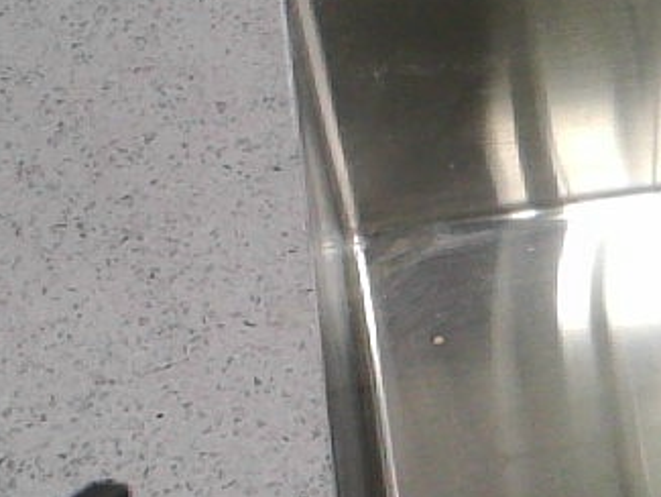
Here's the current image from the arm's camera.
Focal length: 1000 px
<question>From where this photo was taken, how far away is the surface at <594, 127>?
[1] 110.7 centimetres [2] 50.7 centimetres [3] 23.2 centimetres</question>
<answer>2</answer>
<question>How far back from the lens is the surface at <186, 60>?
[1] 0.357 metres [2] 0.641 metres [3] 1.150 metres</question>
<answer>1</answer>
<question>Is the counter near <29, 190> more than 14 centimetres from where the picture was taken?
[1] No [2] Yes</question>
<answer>2</answer>
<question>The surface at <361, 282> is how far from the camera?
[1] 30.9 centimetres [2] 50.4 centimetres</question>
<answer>2</answer>
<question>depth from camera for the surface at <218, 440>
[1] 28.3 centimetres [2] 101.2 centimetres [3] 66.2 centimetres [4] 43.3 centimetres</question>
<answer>1</answer>
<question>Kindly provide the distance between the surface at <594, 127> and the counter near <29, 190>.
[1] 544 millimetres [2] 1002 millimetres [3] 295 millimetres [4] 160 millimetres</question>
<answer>3</answer>
